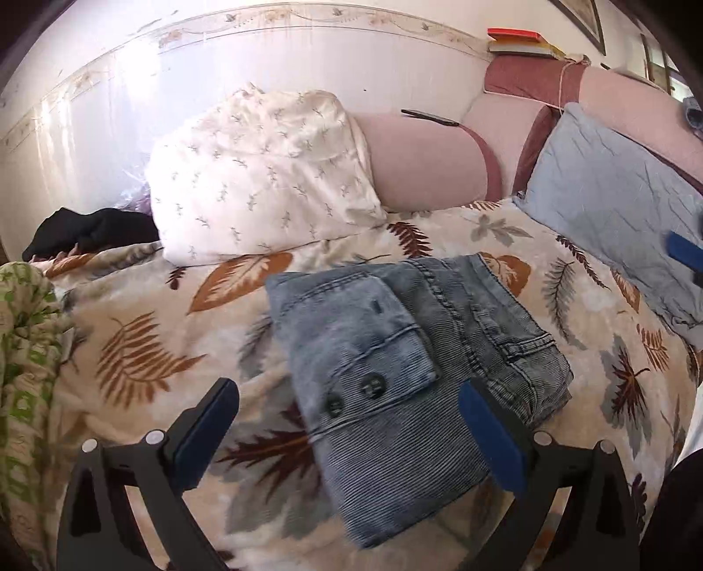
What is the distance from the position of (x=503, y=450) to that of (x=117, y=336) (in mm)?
396

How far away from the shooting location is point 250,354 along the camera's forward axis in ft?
0.833

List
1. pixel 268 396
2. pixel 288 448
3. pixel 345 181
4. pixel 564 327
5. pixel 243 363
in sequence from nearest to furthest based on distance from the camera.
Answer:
pixel 288 448 < pixel 268 396 < pixel 243 363 < pixel 564 327 < pixel 345 181

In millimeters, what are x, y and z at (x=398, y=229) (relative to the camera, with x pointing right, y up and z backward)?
(91, 128, -461)

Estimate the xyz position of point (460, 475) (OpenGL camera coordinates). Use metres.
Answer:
(0.060, -0.092, -0.112)

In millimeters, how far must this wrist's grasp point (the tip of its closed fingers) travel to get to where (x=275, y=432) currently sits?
108

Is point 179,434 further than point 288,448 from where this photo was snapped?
No

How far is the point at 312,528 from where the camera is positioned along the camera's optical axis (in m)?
0.131

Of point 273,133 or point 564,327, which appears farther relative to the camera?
point 273,133

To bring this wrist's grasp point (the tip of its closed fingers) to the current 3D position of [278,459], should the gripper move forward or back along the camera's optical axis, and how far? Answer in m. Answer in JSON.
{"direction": "forward", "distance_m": 0.043}

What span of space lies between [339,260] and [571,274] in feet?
1.335

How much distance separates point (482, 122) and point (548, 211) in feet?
1.336

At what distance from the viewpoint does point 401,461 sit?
0.402ft

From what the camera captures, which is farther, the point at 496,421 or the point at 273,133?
the point at 273,133

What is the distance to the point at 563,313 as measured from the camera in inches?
11.42

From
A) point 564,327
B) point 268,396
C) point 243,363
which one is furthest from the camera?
point 564,327

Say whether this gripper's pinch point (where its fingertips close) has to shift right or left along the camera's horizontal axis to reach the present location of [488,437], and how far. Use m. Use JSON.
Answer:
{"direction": "right", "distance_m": 0.051}

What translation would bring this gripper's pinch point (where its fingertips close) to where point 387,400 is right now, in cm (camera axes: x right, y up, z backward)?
(2.4, -2.3, -1.8)

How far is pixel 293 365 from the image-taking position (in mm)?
191

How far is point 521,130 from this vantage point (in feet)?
1.825

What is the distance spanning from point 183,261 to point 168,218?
0.075 metres

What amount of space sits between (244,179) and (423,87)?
72.6 cm

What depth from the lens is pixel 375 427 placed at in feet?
0.459

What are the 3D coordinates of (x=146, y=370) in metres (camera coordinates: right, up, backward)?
(-0.213, -0.073, -0.223)

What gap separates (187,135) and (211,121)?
5.0 centimetres

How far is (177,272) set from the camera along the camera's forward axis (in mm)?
371

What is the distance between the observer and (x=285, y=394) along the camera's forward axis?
0.219 metres
